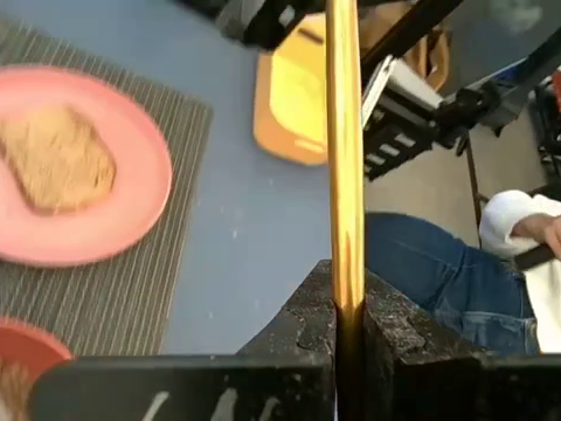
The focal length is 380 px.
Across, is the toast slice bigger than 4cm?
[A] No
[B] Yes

[B] Yes

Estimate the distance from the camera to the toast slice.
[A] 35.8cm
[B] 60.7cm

[A] 35.8cm

